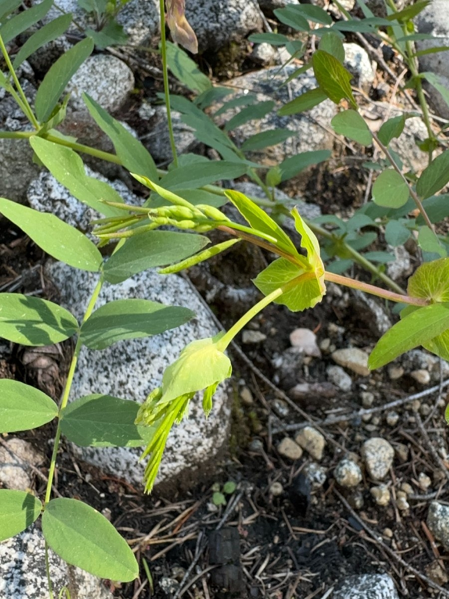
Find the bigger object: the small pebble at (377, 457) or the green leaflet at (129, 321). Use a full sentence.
Between the small pebble at (377, 457) and the green leaflet at (129, 321), the physically larger object is the green leaflet.

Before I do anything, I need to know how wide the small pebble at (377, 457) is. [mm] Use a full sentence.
Edge to edge, the small pebble at (377, 457) spans 14 mm.

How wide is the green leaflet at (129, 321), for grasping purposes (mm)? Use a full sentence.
To fit around the green leaflet at (129, 321), the fingers should spread 14 mm.

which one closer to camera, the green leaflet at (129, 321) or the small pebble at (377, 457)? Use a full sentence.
Of the small pebble at (377, 457) and the green leaflet at (129, 321), the one nearer the lens is the green leaflet.

